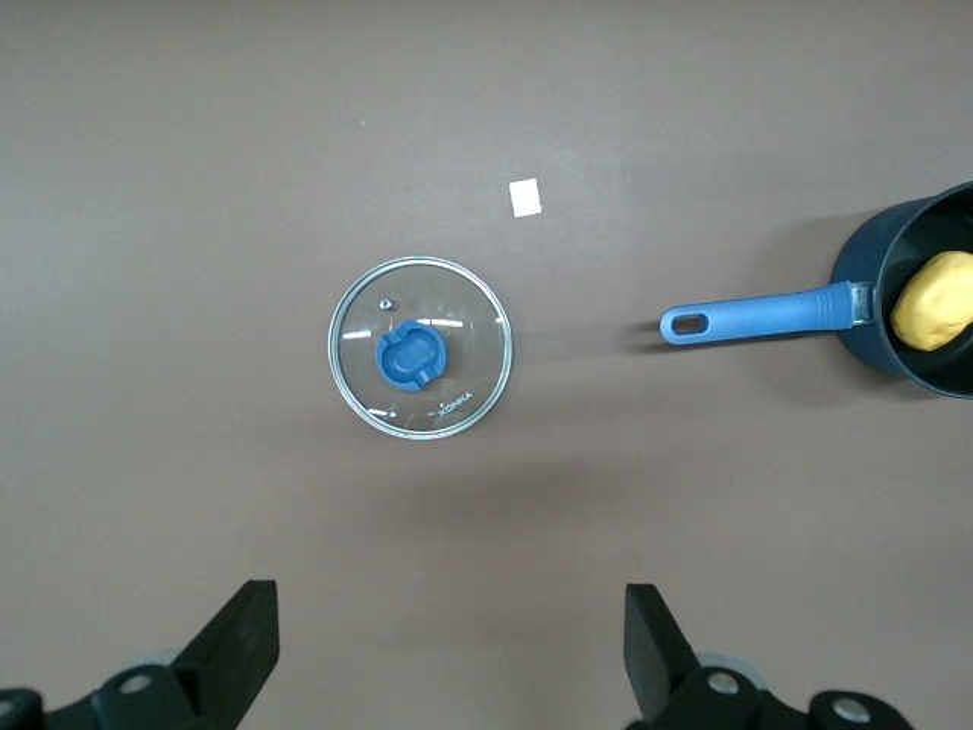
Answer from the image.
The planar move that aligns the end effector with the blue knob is 6.0 centimetres left and 4.7 centimetres up.
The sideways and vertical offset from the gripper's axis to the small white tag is 4.0 centimetres right and 18.7 centimetres up.
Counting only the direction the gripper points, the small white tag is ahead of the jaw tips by 38.5 centimetres.
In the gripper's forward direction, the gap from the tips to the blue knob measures 35.5 centimetres.
